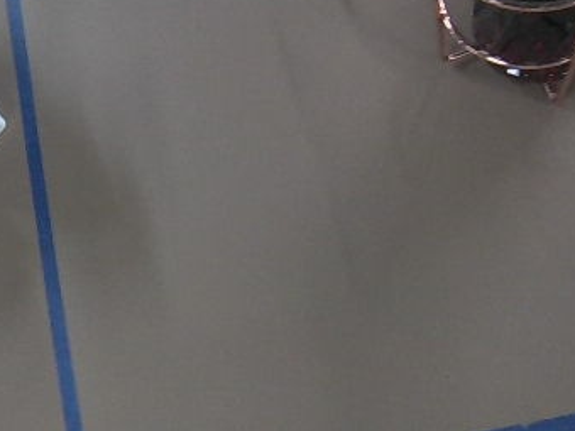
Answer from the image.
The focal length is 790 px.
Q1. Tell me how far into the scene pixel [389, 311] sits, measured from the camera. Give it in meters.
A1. Approximately 0.404 m.

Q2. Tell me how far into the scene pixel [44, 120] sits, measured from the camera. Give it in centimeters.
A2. About 47.4 cm.

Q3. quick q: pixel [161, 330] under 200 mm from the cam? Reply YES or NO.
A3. NO.

